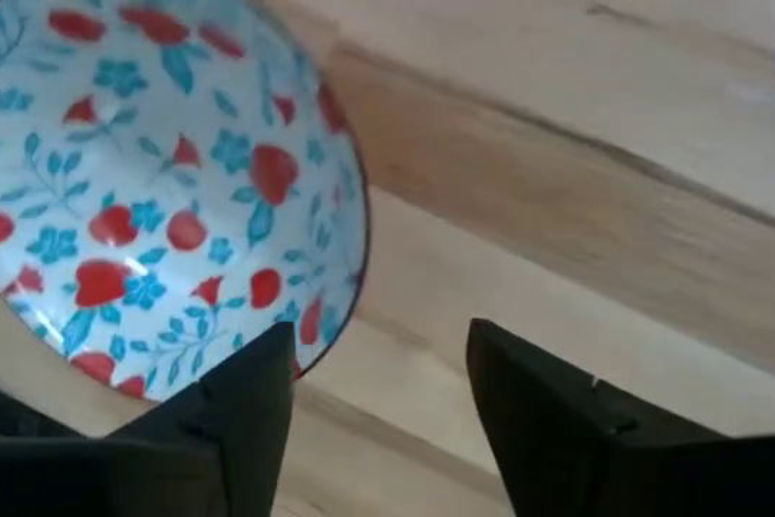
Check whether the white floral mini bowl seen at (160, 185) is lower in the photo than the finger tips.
No

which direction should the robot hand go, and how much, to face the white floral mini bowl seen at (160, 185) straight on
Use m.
Left: 0.077 metres, then up: 0.021 metres

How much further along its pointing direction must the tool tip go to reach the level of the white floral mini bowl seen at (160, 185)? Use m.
~0.071 metres

